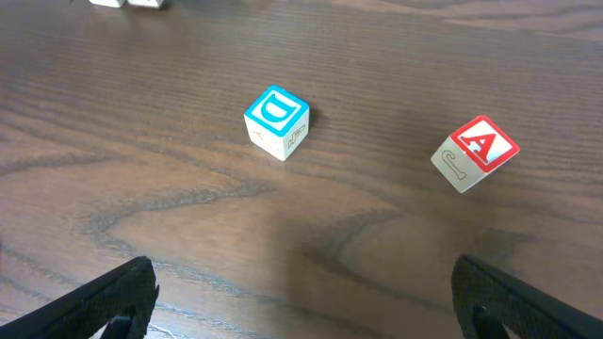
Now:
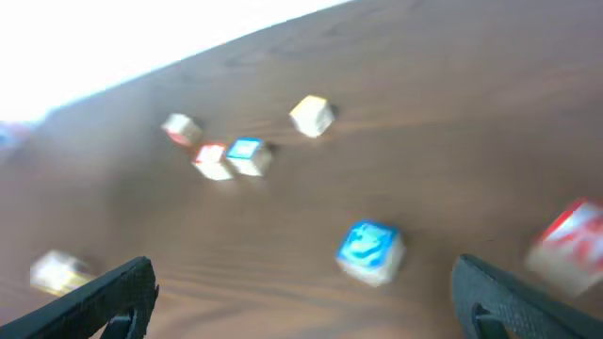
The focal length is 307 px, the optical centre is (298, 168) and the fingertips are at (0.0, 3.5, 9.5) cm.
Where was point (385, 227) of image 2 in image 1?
[297, 99]
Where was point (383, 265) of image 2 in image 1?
[288, 136]
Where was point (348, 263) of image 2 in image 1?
[256, 123]
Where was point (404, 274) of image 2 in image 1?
[304, 152]
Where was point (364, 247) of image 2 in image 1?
[275, 112]
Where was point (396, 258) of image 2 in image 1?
[299, 135]
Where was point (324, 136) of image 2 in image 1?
out of view
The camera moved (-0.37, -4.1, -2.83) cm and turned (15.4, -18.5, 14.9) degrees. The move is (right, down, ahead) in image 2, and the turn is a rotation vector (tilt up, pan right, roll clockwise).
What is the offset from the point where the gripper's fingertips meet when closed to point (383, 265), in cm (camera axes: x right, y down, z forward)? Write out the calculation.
Match in image 1: (288, 136)
Lens distortion: small
Without the rotation = (288, 136) rotated by (-15.4, 18.5, -14.9) degrees = (392, 210)
Shift in y = 210 - 265 = -55 px
Pixels from centre = 210 - 168 = 42 px
Depth = (focal length × move down - pixels from centre × move ahead) / shift = (307 × (-4.1) - 42 × (-2.83)) / (-55) = (-1258.7 - (-118.86)) / (-55) = -1139.84 / (-55) = 20.7 cm
Right of the camera = (x - centre x) × depth / focal length = (383 - 298) × 20.7 / 307 = 5.7 cm
Down from the camera = (y - centre y) × depth / focal length = (265 - 168) × 20.7 / 307 = 6.5 cm
Offset = (right, down, depth) - fingertips = (5.7, 6.5, 20.7) - (0.0, 3.5, 9.5) = (5.7, 3.0, 11.2) cm
If I closed now, would that point be between the fingertips? no
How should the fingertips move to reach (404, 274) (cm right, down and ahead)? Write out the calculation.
Match in image 1: (304, 152)
Lens distortion: small
Without the rotation = (304, 152) rotated by (-15.4, 18.5, -14.9) degrees = (415, 222)
Shift in y = 222 - 274 = -52 px
Pixels from centre = 222 - 168 = 54 px
Depth = (focal length × move down - pixels from centre × move ahead) / shift = (307 × (-4.1) - 54 × (-2.83)) / (-52) = (-1258.7 - (-152.82)) / (-52) = -1105.88 / (-52) = 21.3 cm
Right of the camera = (x - centre x) × depth / focal length = (404 - 298) × 21.3 / 307 = 7.4 cm
Down from the camera = (y - centre y) × depth / focal length = (274 - 168) × 21.3 / 307 = 7.4 cm
Offset = (right, down, depth) - fingertips = (7.4, 7.4, 21.3) - (0.0, 3.5, 9.5) = (7.4, 3.9, 11.8) cm
If I closed now, would that point be between the fingertips? no
